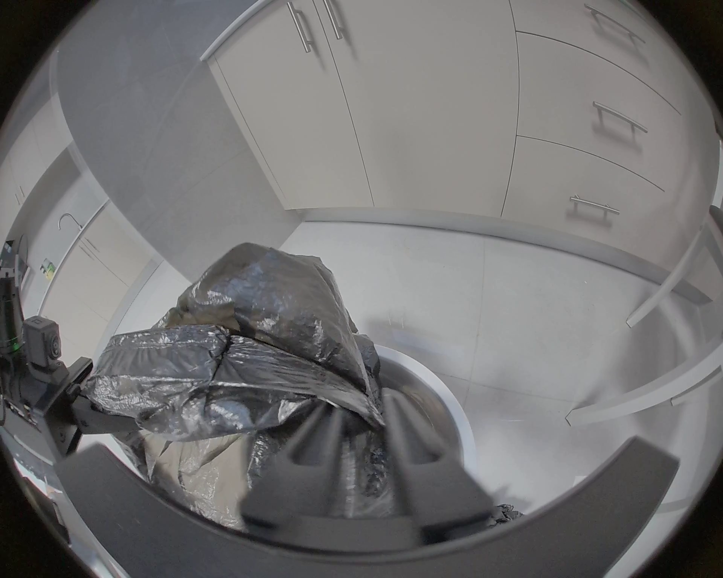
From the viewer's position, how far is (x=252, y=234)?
2.191ft

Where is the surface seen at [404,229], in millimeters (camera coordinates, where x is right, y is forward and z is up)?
(155, 675, 216)

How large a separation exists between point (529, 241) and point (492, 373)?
17.82 inches

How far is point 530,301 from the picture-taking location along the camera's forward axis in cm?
40.3

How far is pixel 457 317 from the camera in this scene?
44.0 centimetres

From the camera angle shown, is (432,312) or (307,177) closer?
(432,312)

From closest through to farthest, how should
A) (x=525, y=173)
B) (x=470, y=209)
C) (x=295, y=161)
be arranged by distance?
(x=525, y=173) → (x=470, y=209) → (x=295, y=161)

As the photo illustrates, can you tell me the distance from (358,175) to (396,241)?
246 millimetres

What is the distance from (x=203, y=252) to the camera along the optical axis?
51.3 centimetres

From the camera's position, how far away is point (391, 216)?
26.80 inches

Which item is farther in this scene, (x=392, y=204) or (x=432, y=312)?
(x=392, y=204)

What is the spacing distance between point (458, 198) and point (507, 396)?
1.599 feet

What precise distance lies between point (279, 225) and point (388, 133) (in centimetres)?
57.4

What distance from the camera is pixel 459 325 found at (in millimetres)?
427

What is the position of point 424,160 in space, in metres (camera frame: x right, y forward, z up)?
(0.155, 0.417, 0.320)

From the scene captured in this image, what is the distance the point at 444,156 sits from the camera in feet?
1.27

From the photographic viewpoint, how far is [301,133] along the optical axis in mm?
461

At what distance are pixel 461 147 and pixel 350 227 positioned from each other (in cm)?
49.7

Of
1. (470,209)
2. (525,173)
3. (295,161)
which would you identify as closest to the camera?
(525,173)

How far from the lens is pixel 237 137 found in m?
0.49

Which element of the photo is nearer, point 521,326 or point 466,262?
point 521,326

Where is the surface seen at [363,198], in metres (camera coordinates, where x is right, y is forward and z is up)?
(0.007, 0.591, 0.292)

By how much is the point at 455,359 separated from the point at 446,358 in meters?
0.02
